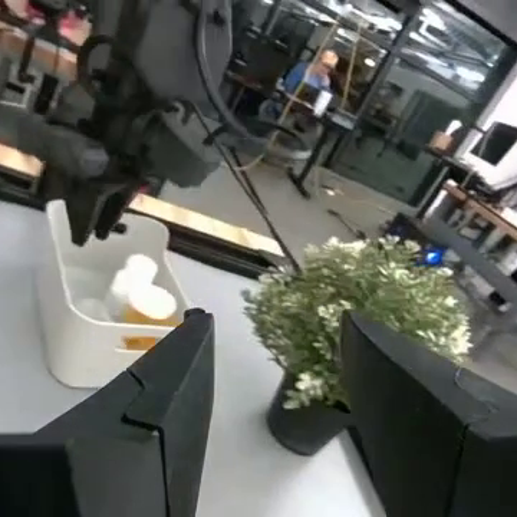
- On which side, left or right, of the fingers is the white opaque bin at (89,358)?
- Left.
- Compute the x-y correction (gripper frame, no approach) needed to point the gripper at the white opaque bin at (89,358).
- Left 0.136 meters, down 0.157 meters.
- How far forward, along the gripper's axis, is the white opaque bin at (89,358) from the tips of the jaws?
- Roughly 0.228 meters.
